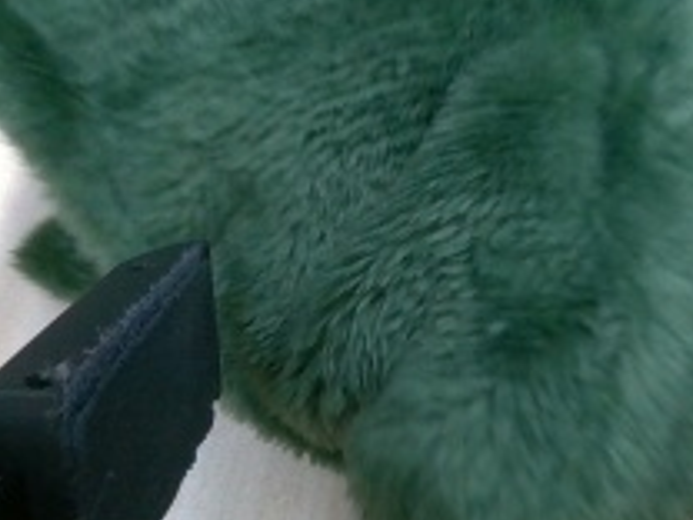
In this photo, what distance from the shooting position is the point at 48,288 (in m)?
0.165

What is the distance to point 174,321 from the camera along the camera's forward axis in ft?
0.296

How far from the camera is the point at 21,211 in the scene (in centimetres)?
17.1

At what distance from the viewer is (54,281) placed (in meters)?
0.165

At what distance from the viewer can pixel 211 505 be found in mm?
149

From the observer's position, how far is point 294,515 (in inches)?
5.79

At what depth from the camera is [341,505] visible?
147mm

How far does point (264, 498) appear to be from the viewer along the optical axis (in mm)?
148

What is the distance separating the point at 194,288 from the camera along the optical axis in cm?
9.6
